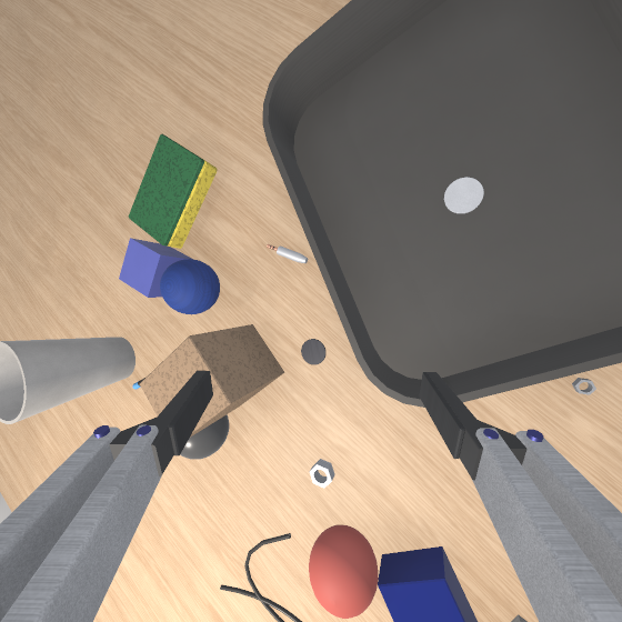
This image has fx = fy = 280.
Q1. I'd like the distance from the camera to the ball at <190, 287>. (in centimeters) A rough figure will do. Just the number.
A1. 25

Q2. What is the depth value of the plug at <289, 253> in centimeters? A rough figure will do. Just the number.
A2. 26

Q3. Which of these is closer to the viewer: the tray at <435, 126> or the nut at <320, 478>?
A3. tray

Q4. farther from camera: the box at <228, 364> or the coin at <313, 351>?
A4. coin

Q5. Looking at this photo, is pixel <210, 53> farther from the camera than pixel <393, 427>?
A5. Yep

